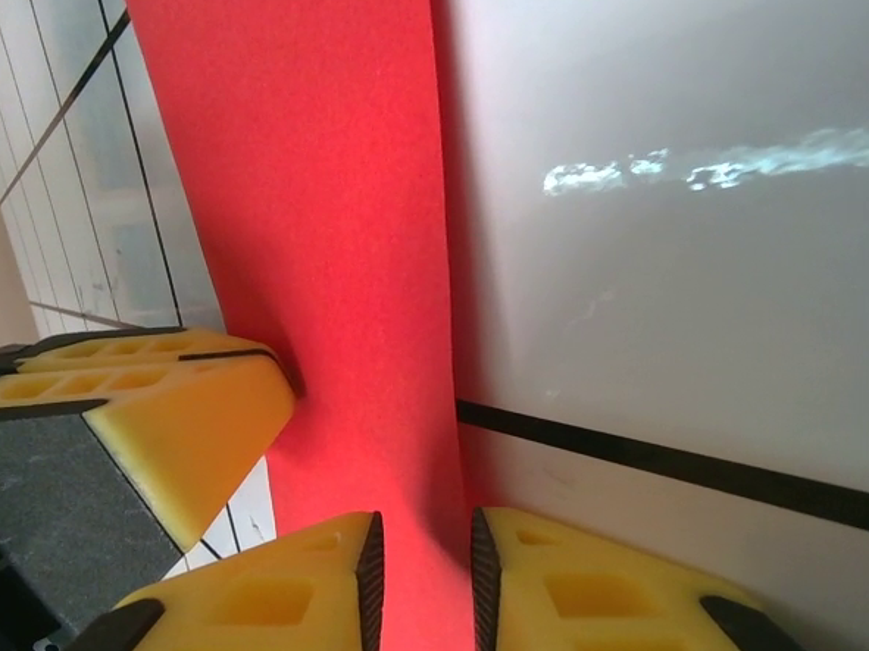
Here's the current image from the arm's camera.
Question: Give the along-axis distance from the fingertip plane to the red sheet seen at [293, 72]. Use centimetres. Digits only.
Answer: 4.5

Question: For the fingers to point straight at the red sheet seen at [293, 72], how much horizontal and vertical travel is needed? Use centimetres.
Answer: left by 2.4 and up by 6.7

